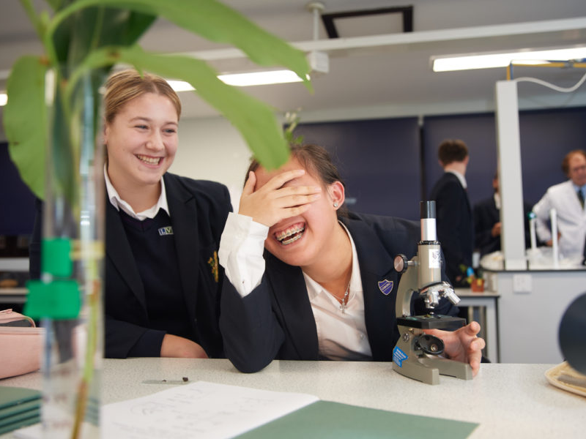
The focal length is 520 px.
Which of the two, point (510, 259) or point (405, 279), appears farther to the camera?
point (510, 259)

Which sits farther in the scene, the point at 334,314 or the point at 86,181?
the point at 334,314

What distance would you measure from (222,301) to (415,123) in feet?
20.9

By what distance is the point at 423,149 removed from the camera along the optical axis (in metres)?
7.21

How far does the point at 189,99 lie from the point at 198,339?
5.29 metres

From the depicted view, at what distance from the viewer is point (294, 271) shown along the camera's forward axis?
1478 millimetres

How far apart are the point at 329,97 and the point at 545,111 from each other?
113 inches

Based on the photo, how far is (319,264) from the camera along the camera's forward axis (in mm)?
1497

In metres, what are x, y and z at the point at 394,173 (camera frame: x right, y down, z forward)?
(1.41, -0.64, 7.17)

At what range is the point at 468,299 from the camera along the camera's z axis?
375cm

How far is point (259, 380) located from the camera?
111cm

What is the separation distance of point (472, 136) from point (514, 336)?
3.94 meters

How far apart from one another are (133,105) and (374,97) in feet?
18.6

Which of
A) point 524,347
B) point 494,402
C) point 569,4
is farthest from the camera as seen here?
point 569,4

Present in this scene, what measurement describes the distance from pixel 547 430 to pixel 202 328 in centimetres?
121

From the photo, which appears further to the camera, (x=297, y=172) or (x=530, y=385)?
(x=297, y=172)

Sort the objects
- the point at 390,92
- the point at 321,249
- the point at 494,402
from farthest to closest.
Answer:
1. the point at 390,92
2. the point at 321,249
3. the point at 494,402

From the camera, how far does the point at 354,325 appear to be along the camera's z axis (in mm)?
1477

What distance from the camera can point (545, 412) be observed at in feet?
2.76

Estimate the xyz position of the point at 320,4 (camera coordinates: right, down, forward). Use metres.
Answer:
(0.23, -1.79, 4.29)

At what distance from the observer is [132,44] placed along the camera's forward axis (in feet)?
1.65

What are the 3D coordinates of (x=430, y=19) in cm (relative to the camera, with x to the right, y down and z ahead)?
(124, -181, 466)

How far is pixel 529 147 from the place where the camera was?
6801 millimetres
